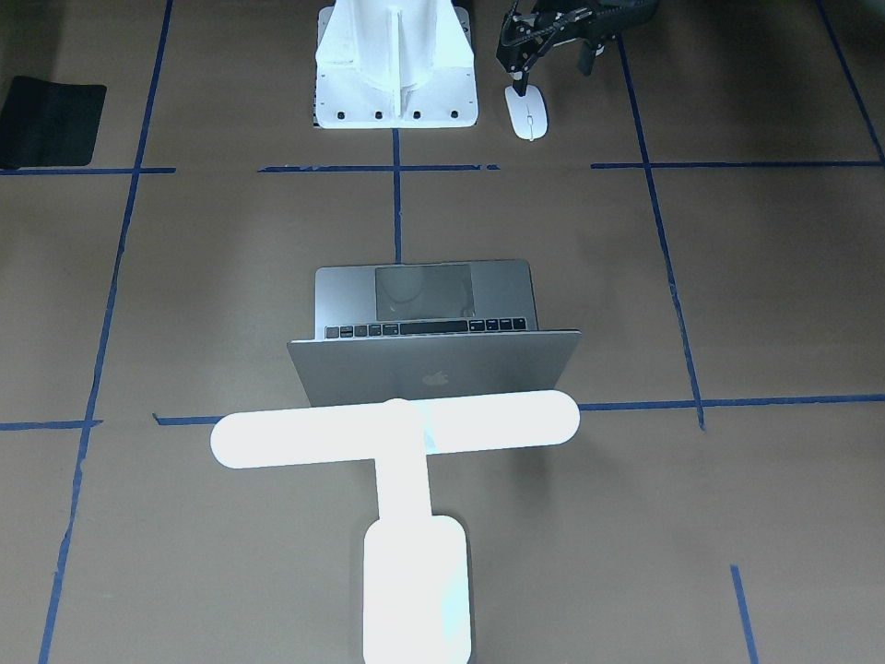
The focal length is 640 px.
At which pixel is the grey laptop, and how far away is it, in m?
(395, 329), 0.871 m
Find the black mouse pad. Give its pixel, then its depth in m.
(41, 123), 1.002 m
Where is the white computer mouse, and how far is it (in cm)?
(528, 116), 101.5 cm
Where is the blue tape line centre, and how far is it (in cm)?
(397, 207), 96.5 cm
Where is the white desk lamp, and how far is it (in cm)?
(417, 593), 42.7 cm
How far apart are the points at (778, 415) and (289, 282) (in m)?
0.70
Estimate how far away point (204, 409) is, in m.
0.82
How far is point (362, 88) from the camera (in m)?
1.04
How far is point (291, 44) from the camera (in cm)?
109.4
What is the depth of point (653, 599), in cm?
75.4
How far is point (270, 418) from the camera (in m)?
0.47
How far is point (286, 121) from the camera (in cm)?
102.3
